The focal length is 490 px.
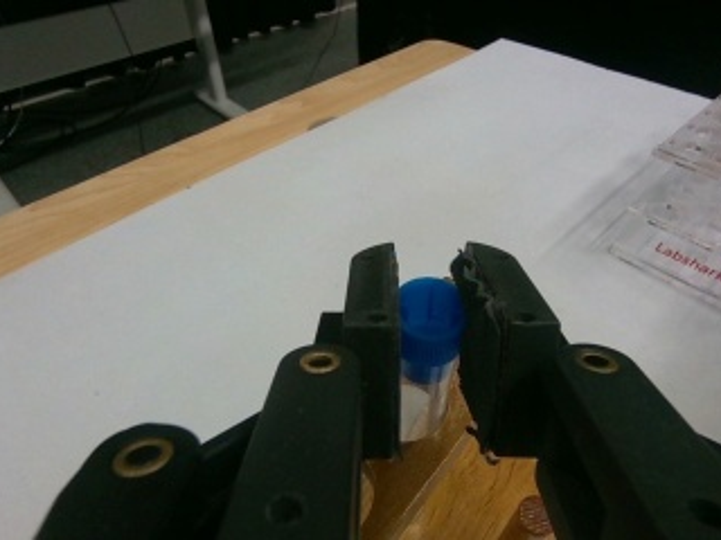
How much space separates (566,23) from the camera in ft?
3.236

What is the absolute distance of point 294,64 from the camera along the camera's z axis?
2.048m

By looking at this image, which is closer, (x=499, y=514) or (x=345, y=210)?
(x=499, y=514)

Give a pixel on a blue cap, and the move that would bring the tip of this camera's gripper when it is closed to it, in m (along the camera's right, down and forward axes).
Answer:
(429, 322), offset (-0.003, 0.002, -0.026)

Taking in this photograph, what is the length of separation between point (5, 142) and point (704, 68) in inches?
74.00

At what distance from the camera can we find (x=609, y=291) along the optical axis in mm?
266

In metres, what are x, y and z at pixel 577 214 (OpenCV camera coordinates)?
(0.143, -0.036, 0.315)

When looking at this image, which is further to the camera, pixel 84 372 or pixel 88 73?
pixel 88 73

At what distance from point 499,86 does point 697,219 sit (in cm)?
24.6

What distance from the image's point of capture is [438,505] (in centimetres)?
17.3

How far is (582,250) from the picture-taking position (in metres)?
0.290

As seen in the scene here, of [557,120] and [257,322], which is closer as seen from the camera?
[257,322]

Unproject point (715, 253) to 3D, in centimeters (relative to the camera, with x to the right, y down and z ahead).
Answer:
(19.1, -0.9, 25.4)

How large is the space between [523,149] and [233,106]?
1.516 metres

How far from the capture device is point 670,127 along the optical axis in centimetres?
39.7

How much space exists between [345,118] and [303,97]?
0.097 meters

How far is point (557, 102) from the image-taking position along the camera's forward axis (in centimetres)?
43.0

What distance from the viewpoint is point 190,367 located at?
0.238 m

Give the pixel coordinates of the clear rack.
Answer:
(717, 237)
